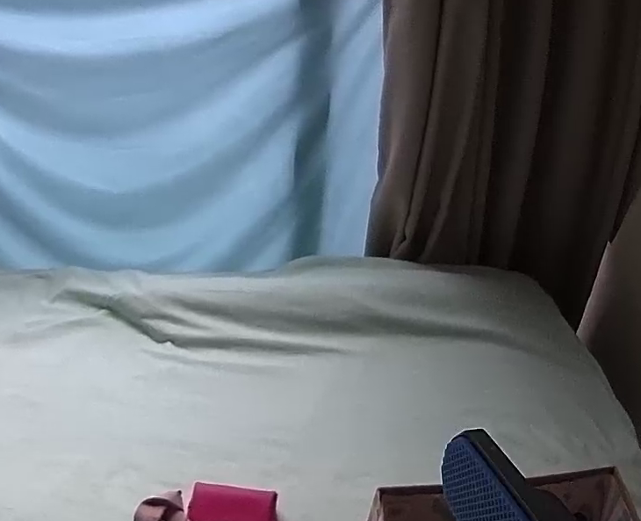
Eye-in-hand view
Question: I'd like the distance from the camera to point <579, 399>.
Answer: approx. 78.1 cm

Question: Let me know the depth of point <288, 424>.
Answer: approx. 69.7 cm

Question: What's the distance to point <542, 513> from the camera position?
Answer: approx. 8.7 cm

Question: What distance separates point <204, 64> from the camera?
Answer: approx. 99.0 cm

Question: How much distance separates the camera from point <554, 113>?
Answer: approx. 95.5 cm

